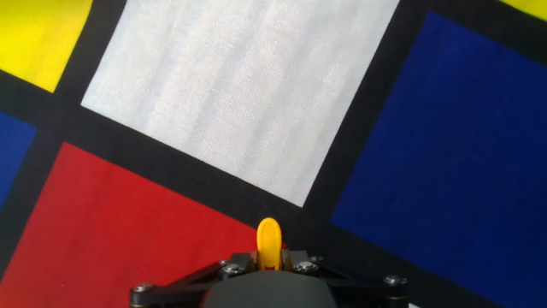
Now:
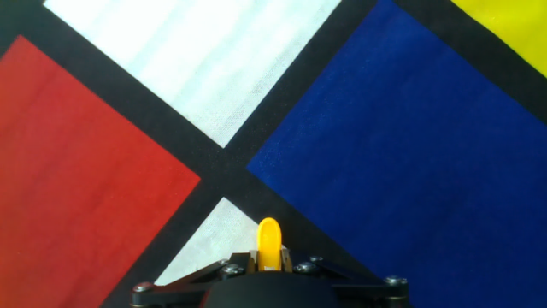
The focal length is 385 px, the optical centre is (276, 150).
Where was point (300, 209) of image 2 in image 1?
[396, 250]
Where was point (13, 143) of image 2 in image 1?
[82, 254]
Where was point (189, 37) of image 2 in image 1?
[239, 101]
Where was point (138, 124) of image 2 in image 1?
[208, 203]
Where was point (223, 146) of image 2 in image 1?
[301, 205]
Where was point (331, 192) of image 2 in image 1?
[424, 226]
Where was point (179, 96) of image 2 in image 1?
[243, 164]
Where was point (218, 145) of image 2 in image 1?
[294, 205]
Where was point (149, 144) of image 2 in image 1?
[225, 220]
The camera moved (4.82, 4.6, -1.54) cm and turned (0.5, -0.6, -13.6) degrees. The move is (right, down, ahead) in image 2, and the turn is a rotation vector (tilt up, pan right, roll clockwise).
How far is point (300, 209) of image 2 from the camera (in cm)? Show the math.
In image 1: (396, 250)
Lens distortion: small
Corrected for the turn = (396, 250) rotated by (-0.5, 0.6, 13.6) degrees = (373, 280)
Disparity in x = 373 - 300 = 73 px
Pixels from centre = 373 - 276 = 97 px
Depth = (focal length * move right - pixels from centre * move ahead) / disparity = (385 * 4.82 - 97 * (-1.54)) / 73 = (1855.7 - (-149.38)) / 73 = 2005.08 / 73 = 27.5 cm
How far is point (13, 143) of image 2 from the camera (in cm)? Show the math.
In image 1: (82, 254)
Lens distortion: small
Corrected for the turn = (82, 254) rotated by (-0.5, 0.6, 13.6) degrees = (67, 209)
Disparity in y = 209 - 143 = 66 px
Pixels from centre = 209 - 150 = 59 px
Depth = (focal length * move down - pixels from centre * move ahead) / disparity = (385 * 4.6 - 59 * (-1.54)) / 66 = (1771 - (-90.86)) / 66 = 1861.86 / 66 = 28.2 cm
